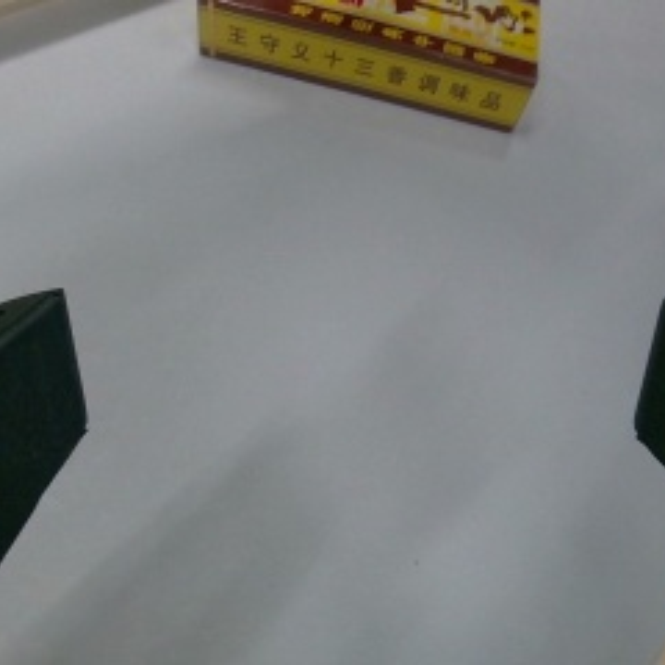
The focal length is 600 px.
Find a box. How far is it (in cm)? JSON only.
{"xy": [369, 51], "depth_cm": 20.9}
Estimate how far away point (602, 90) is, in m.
0.248
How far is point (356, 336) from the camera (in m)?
0.170
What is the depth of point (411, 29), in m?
0.212
